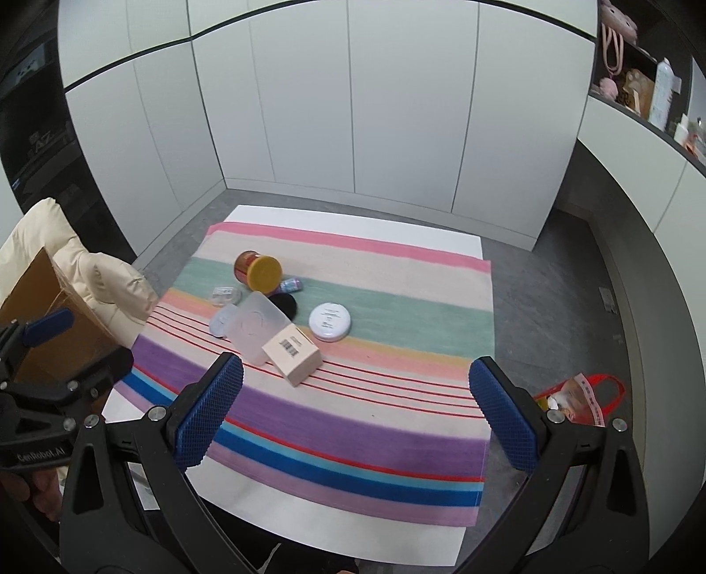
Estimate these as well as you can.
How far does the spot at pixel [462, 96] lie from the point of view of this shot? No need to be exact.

0.76 meters

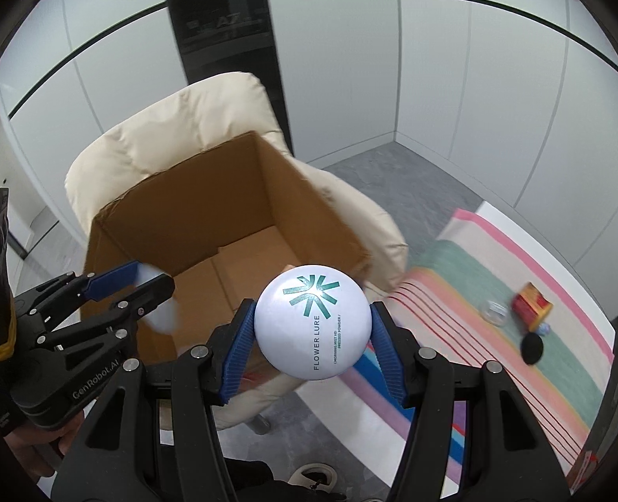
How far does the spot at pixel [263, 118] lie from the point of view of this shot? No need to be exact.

0.46 meters

